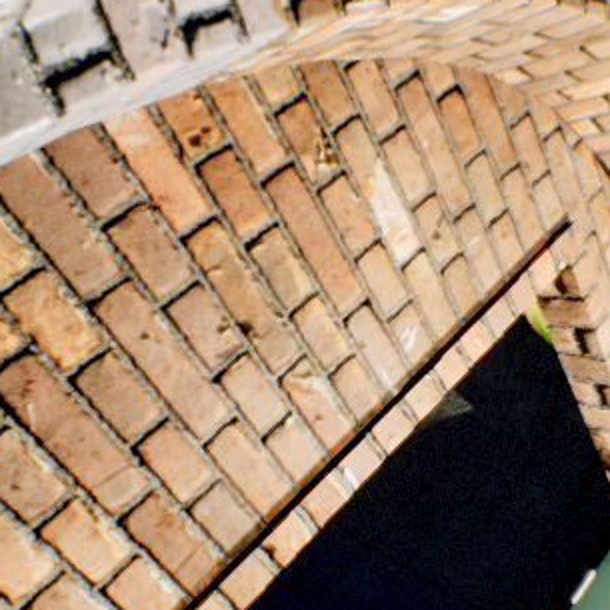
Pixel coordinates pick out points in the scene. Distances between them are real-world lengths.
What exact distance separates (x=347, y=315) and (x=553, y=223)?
28.7 inches

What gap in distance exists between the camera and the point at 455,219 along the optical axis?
5.04 feet

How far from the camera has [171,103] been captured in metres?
1.18

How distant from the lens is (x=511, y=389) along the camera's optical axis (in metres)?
3.40

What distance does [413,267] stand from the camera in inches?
58.1

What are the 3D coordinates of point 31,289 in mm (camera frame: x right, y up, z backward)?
(-419, 17, -1079)

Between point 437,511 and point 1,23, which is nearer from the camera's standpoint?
point 1,23

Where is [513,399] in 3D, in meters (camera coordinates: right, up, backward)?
(1.16, -0.52, -3.36)

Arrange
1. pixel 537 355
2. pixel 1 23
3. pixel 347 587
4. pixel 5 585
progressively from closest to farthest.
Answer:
1. pixel 1 23
2. pixel 5 585
3. pixel 347 587
4. pixel 537 355

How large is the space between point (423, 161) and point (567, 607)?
5.17ft

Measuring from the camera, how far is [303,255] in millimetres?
1327

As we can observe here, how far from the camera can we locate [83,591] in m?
1.13

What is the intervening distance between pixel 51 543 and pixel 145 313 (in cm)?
42

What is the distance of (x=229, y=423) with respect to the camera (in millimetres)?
1256

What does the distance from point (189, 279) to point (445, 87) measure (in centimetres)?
76

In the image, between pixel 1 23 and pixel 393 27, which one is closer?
pixel 1 23

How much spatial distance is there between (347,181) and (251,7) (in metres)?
0.60

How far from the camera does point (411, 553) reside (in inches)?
118

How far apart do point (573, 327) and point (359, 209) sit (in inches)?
35.1

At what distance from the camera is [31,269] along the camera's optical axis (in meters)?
1.08

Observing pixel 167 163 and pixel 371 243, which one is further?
pixel 371 243

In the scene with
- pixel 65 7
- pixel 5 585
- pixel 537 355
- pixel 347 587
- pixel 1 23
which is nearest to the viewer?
pixel 1 23

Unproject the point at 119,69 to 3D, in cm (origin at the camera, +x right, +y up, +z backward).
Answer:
(-19, 24, -73)
